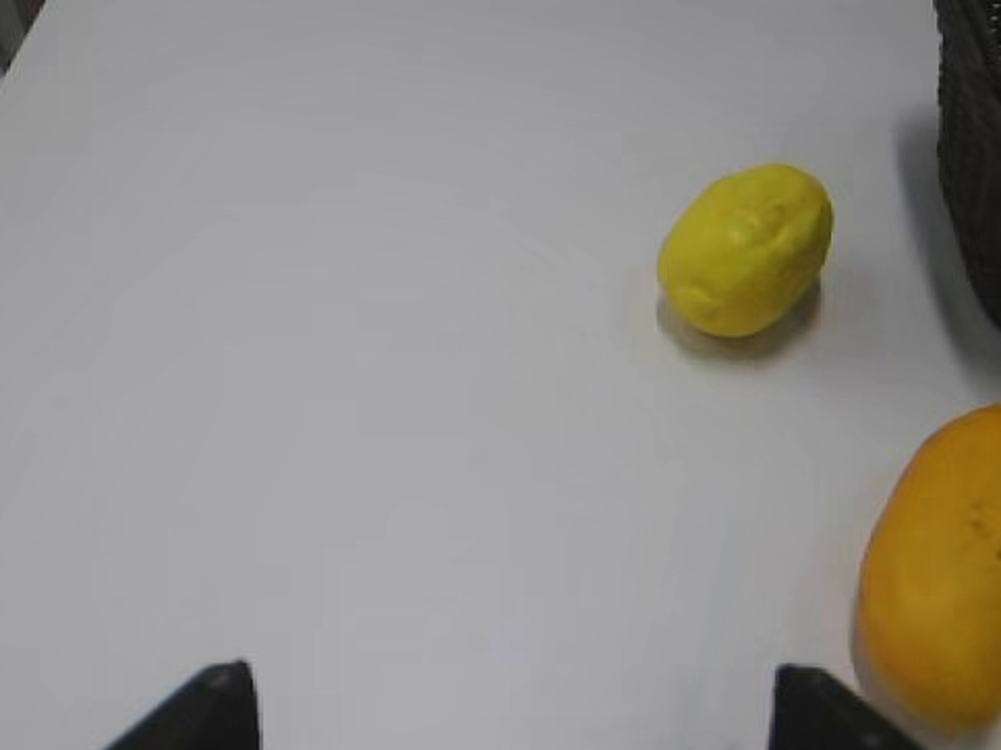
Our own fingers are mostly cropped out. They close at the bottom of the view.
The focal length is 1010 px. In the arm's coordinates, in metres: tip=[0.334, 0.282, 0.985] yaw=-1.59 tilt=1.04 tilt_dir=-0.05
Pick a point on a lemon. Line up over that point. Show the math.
Lemon: pixel (749, 249)
Going straight down, the gripper lands: below the image
Error right in the image ≈ 0.105 m
Error up in the image ≈ 0.277 m
Image right, in the arm's axes = (cos(yaw), sin(yaw)) = (cos(-1.59), sin(-1.59)) = (-0.019, -1.000)
Image up, in the arm's axes = (-sin(yaw), cos(yaw)) = (1.000, -0.019)
Move = error right * image right + error up * image up = 0.105 * (-0.019, -1.000) + 0.277 * (1.000, -0.019) = (0.275, -0.110) m
Target = tip + move = (0.334, 0.282) + (0.275, -0.110) = (0.609, 0.172) m
Distance to move = sqrt(0.275^2 + (-0.110)^2) = 0.296 m
Lined up already (within 0.02 m)? 0.296 >= 0.02, so no
